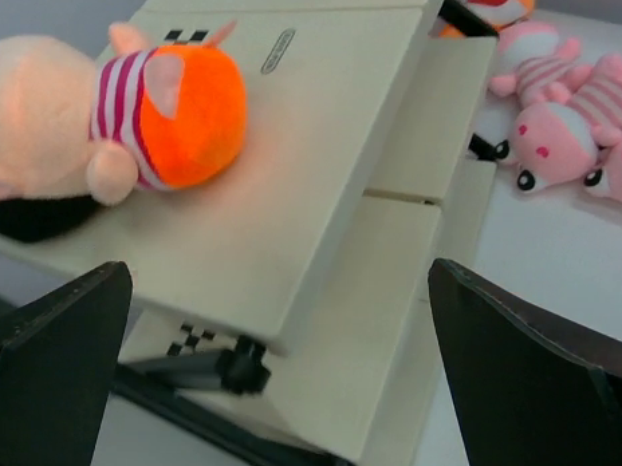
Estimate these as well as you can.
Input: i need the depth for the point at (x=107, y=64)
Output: 25.3 centimeters from the camera.
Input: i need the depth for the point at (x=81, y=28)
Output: 48.7 centimeters from the camera.
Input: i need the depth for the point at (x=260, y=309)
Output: 23.4 centimeters from the camera.
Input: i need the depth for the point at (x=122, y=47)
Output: 27.8 centimeters from the camera.
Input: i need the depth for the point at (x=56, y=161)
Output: 24.2 centimeters from the camera.
